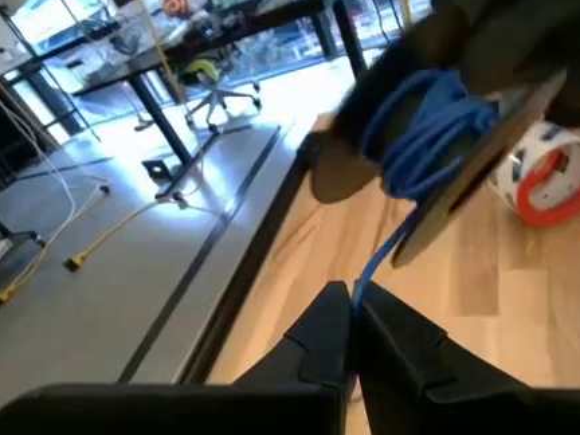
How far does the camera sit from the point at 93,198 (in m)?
3.302

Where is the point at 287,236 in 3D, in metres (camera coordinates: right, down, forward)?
(-0.002, 0.026, 0.570)

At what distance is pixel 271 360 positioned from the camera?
2.58 inches

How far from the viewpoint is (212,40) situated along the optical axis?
1.941 metres

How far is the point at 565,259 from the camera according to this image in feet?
1.239

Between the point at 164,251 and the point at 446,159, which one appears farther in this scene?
the point at 164,251

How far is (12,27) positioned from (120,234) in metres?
2.121

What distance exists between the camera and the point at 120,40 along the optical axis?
7.987 ft

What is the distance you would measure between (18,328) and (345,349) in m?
2.747

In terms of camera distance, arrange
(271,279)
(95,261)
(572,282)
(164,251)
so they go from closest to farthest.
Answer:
(572,282), (271,279), (164,251), (95,261)

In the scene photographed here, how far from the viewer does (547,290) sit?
1.189ft

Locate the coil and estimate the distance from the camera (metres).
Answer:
(426, 118), 0.129 metres

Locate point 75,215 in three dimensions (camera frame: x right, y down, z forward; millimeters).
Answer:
(-1554, -13, 3183)

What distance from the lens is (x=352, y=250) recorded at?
0.500m

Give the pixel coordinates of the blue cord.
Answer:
(359, 282)

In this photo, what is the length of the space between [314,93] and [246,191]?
1124 millimetres

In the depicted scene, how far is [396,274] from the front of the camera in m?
0.446

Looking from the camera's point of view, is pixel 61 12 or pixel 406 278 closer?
pixel 406 278

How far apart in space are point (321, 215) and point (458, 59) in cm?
44.2
